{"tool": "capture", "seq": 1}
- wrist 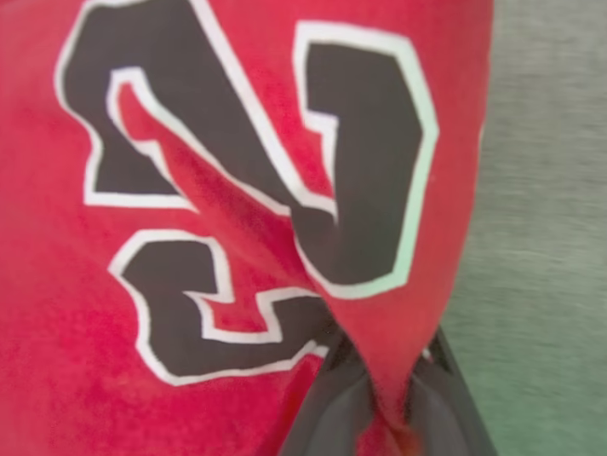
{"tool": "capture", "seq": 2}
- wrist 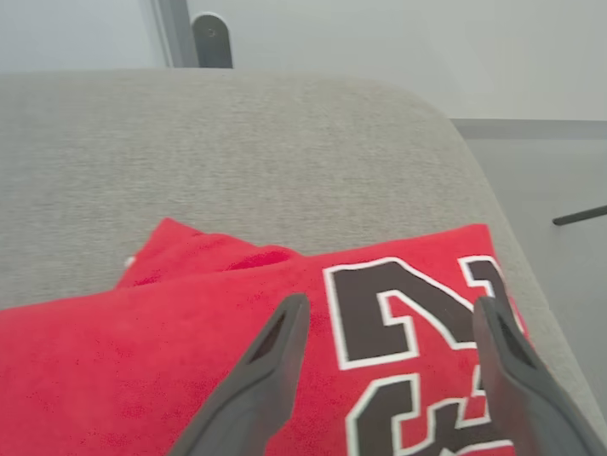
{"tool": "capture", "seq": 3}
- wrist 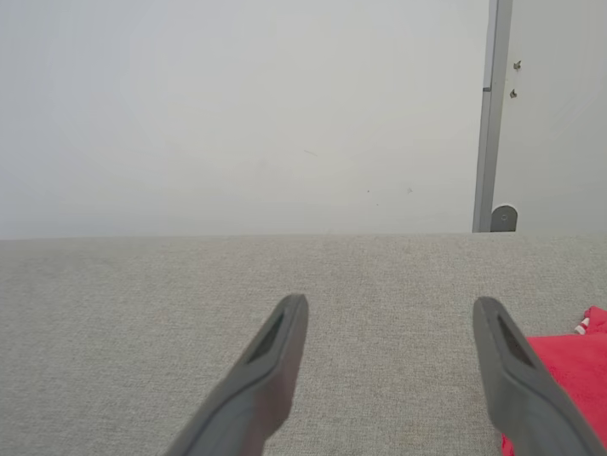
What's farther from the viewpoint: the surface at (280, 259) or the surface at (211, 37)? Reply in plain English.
That would be the surface at (211, 37).
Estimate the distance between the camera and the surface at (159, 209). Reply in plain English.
Roughly 76.3 cm.
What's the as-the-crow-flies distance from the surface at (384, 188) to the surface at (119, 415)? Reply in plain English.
~47.0 cm
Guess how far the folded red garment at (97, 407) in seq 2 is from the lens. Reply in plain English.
15.6 cm or so.
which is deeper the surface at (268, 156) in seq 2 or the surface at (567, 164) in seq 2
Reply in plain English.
The surface at (567, 164) in seq 2, I'd say.
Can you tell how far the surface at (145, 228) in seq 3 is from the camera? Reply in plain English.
The surface at (145, 228) in seq 3 sits about 79.2 cm away.
